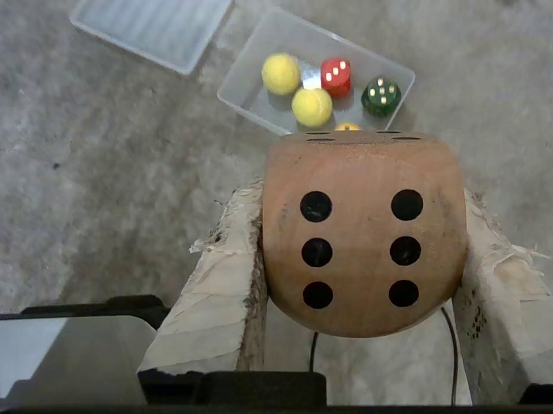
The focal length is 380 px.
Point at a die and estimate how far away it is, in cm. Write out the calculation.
Location: (336, 66)
Edges: (335, 57), (335, 98)
Size in the image = 98 - 57 = 41 px
True size ≈ 6.3 cm
Distance from the camera = focal length · true size / size in the image = 380 · 6.3 / 41 = 58.4 cm
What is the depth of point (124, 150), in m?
0.676
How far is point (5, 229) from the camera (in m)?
0.673
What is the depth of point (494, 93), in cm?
64.0
